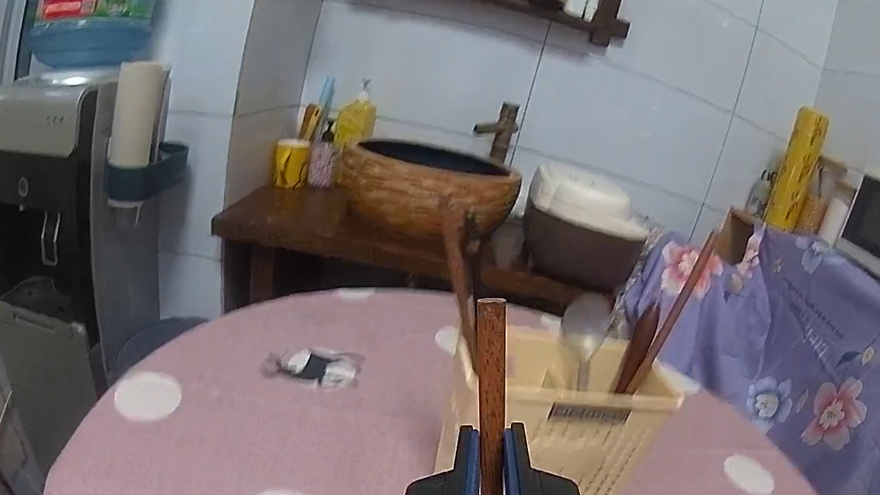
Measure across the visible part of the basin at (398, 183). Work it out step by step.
True span: about 34.9 cm
Edges: (340, 173), (511, 210)
Span in pixels = sqrt((511 - 340)^2 + (210 - 173)^2) = 175 px
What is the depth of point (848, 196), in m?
0.964
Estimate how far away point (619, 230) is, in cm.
82.5
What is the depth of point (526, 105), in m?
1.172
